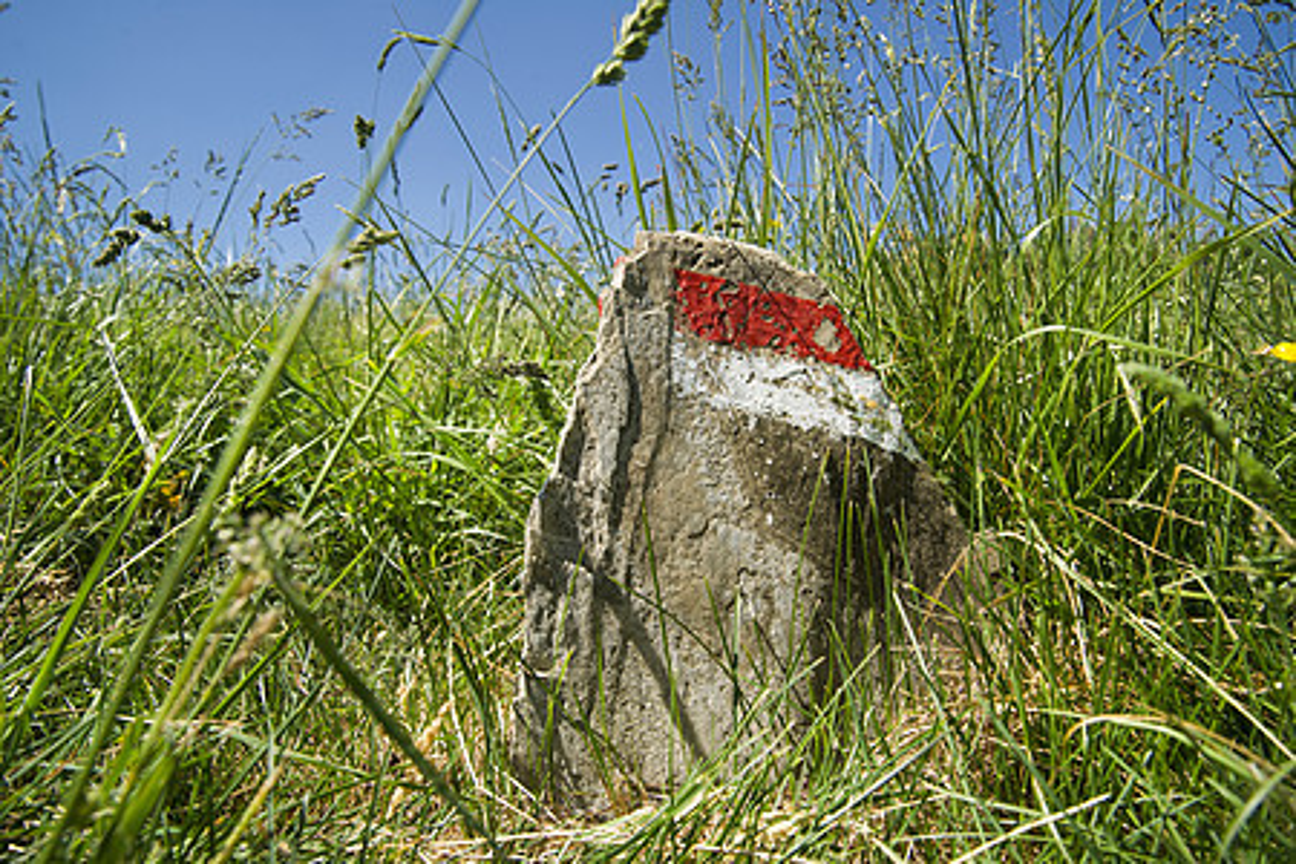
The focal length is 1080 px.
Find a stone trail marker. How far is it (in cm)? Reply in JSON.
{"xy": [712, 522], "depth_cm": 67.5}
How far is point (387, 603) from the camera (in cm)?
82.7
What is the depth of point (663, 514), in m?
0.673
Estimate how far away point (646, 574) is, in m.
0.669
